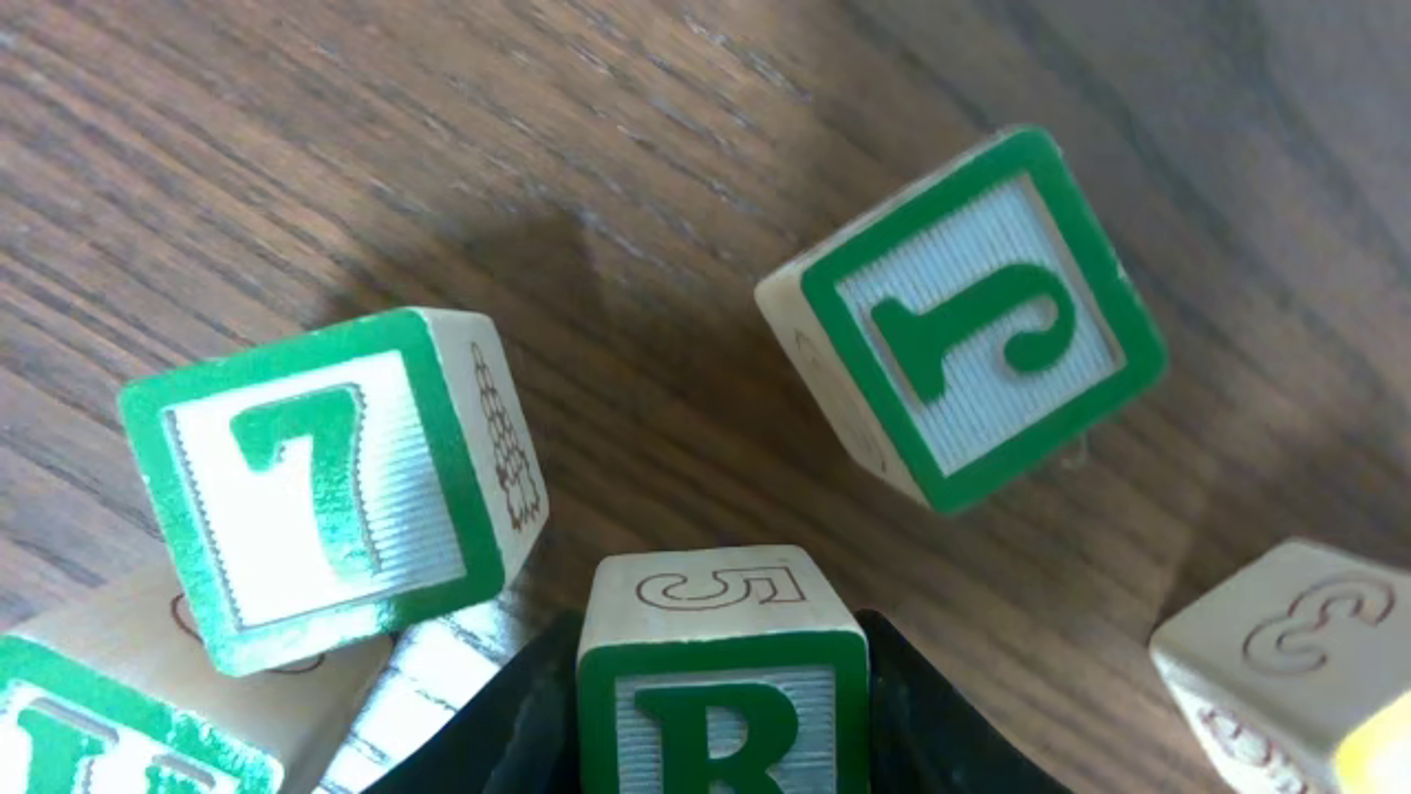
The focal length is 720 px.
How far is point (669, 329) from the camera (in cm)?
9.9
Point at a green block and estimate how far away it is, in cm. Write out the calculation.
Location: (336, 451)
Endpoints: (299, 339), (388, 629)
Span in the image = √((388 - 299)² + (629 - 339)²) = 303 px
Actual span ≈ 2.9 cm
Depth = focal length · actual span / span in the image = 720 · 2.9 / 303 = 6.9 cm
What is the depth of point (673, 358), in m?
0.099
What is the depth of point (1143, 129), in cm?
10.2
